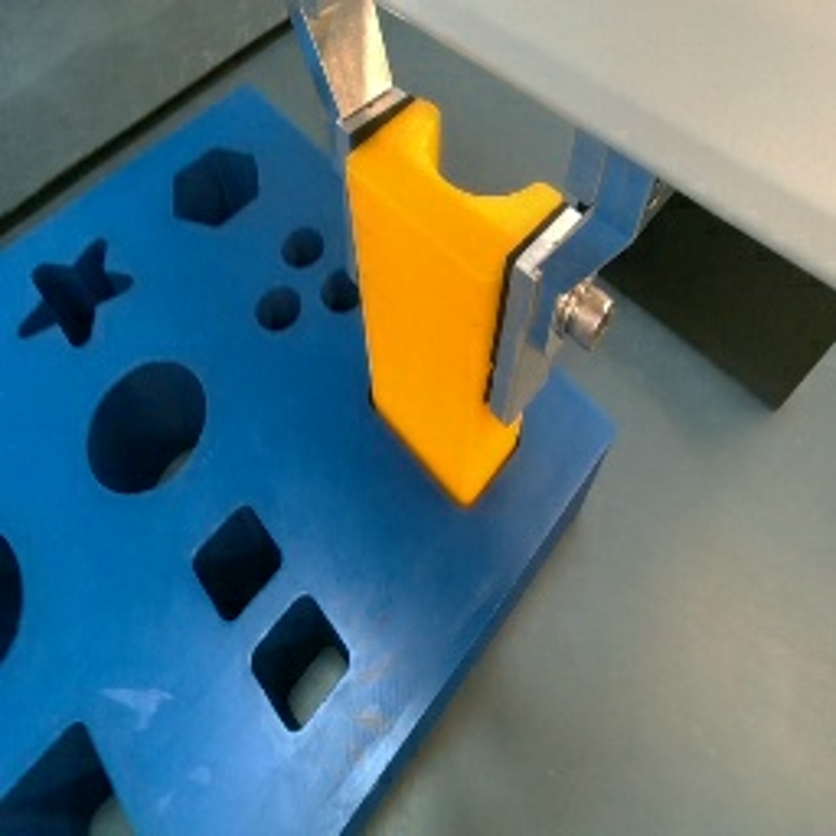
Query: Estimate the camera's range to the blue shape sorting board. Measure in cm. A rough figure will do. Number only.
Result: 20
